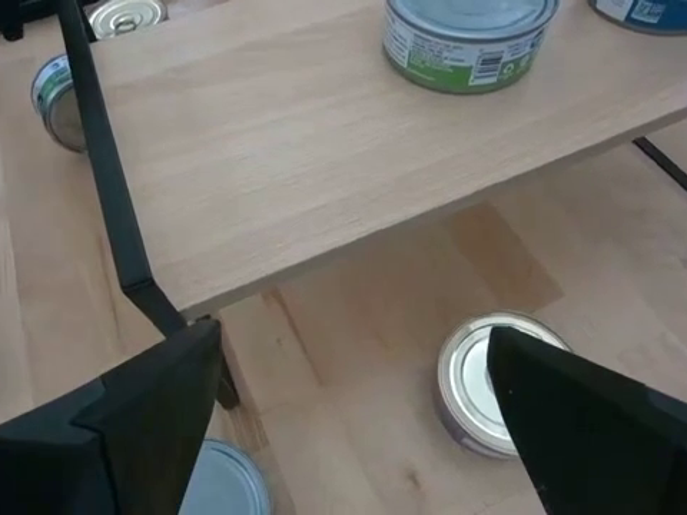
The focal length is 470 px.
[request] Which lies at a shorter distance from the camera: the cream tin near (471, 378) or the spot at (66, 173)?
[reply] cream tin near (471, 378)
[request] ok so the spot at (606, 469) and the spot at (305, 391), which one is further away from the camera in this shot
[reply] spot at (305, 391)
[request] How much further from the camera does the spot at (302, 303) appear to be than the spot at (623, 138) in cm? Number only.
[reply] 11.3
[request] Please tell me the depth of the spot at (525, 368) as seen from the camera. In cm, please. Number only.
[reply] 9.2
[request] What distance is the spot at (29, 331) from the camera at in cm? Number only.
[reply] 33.3
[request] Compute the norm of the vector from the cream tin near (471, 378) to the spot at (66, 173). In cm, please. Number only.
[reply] 38.6
